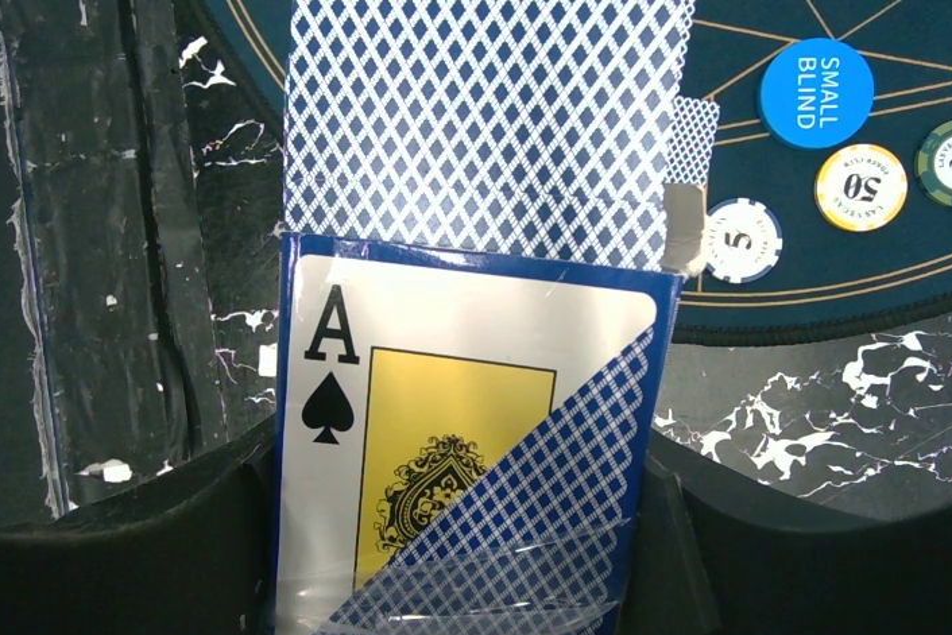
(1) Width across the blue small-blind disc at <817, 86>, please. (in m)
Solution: 0.051
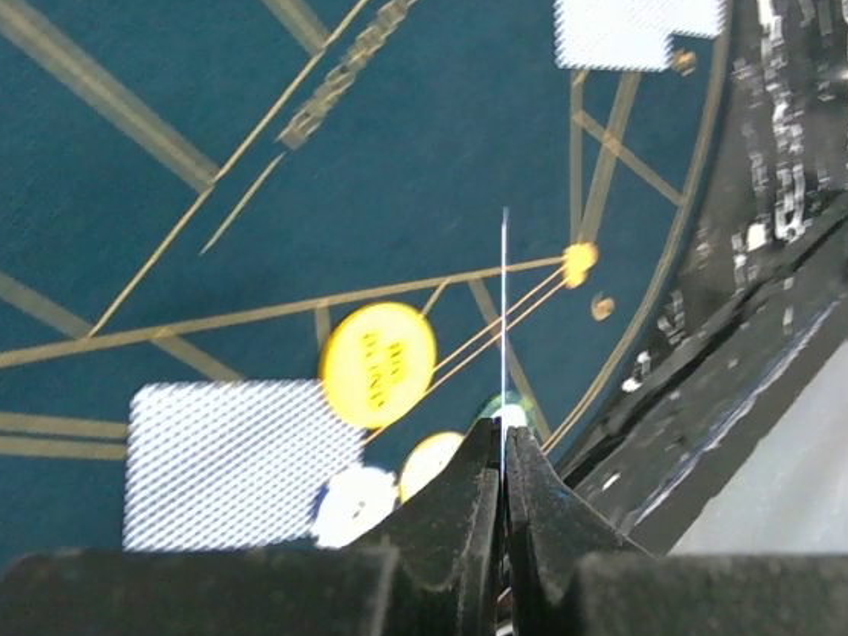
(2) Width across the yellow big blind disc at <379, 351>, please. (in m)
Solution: 0.053
